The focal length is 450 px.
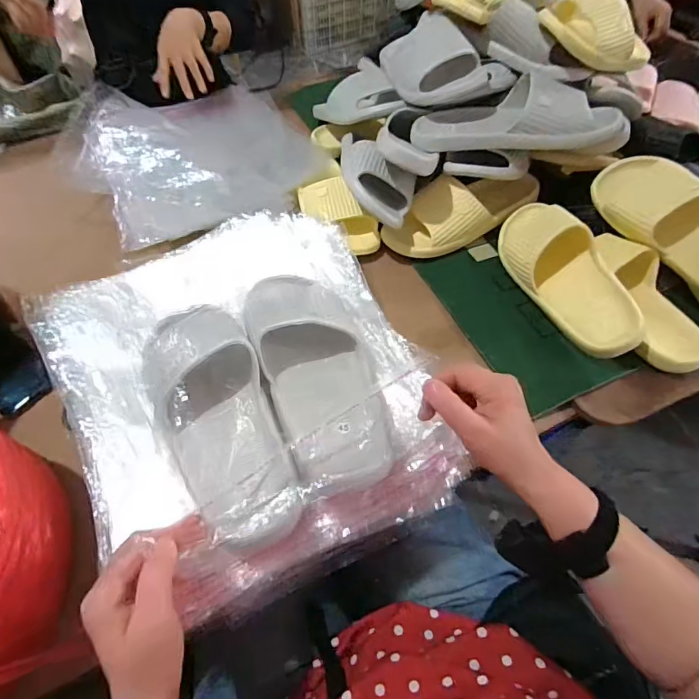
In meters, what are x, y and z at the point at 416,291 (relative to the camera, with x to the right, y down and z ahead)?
(0.098, -0.087, 0.666)

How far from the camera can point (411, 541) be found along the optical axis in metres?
0.53

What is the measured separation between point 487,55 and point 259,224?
446mm

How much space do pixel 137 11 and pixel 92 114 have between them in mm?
424

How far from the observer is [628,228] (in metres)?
0.62

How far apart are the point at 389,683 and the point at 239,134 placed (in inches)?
33.03

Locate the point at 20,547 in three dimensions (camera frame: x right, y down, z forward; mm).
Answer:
(-272, 164, 374)

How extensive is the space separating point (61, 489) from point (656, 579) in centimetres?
56.7

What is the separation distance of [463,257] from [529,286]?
0.12 meters

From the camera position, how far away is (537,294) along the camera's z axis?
23.78 inches

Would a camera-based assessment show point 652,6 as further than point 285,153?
Yes

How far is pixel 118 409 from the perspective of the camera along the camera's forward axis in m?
0.47

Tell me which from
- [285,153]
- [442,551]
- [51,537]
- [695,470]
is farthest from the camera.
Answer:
[695,470]

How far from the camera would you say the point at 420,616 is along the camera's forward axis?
18.58 inches

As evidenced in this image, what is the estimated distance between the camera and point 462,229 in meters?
0.67

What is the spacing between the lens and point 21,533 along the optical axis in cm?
37.8

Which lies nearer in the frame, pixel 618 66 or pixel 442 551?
pixel 442 551

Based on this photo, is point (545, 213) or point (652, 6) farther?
point (652, 6)

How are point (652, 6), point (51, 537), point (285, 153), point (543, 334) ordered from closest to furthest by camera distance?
point (51, 537) < point (543, 334) < point (285, 153) < point (652, 6)

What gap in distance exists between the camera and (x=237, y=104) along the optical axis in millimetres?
906

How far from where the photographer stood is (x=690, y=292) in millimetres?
639

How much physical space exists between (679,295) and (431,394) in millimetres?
495

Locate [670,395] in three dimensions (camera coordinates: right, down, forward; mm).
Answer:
(394, 55, 558)
